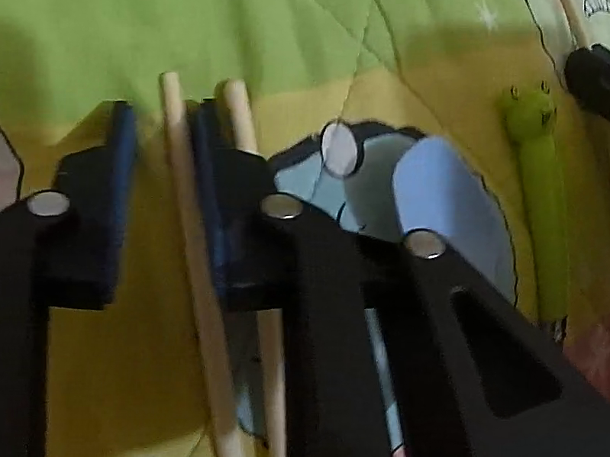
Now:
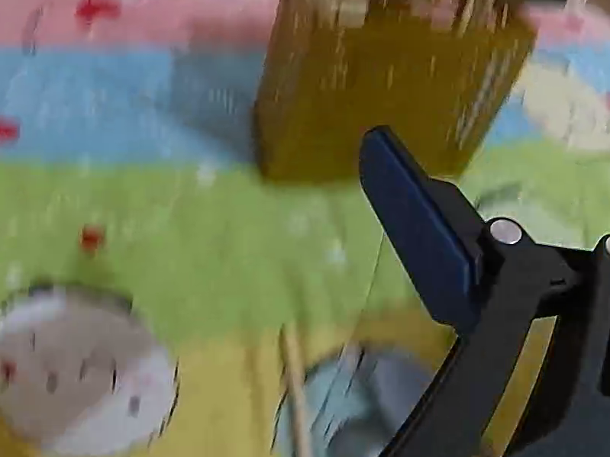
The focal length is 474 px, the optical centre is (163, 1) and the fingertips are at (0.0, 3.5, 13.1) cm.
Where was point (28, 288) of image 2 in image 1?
out of view
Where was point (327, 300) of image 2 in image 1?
[291, 23]
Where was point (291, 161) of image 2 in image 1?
out of view
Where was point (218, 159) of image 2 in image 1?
out of view
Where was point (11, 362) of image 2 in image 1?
out of view
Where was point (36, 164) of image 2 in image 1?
out of view
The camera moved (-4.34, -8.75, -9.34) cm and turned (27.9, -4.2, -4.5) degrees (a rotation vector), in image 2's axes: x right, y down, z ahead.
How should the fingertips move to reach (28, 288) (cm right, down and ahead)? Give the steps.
Match in image 1: out of view, so can't triangulate
Depth by eye ≈ 20.6 cm
Right of the camera ≈ -7.0 cm
Down from the camera ≈ 14.9 cm
From the fingertips = (right, down, depth) − fingertips = (-7.0, 14.9, 20.6) − (0.0, 3.5, 13.1) = (-7.0, 11.4, 7.5) cm
Would the fingertips close on that exact spot? no
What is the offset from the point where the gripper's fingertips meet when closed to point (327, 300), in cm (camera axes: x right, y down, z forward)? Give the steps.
Match in image 1: (291, 23)
Lens distortion: too large to triangulate
Depth by eye ≈ 20.4 cm
Right of the camera ≈ 8.8 cm
Down from the camera ≈ 16.0 cm
From the fingertips = (right, down, depth) − fingertips = (8.8, 16.0, 20.4) − (0.0, 3.5, 13.1) = (8.8, 12.5, 7.3) cm
Would the fingertips close on that exact spot? no
